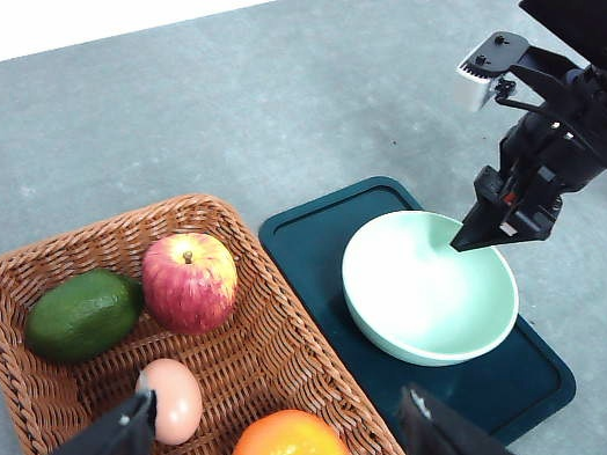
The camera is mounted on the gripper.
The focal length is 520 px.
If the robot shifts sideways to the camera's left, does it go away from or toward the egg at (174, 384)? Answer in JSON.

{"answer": "toward"}

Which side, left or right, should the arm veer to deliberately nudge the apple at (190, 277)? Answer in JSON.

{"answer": "left"}

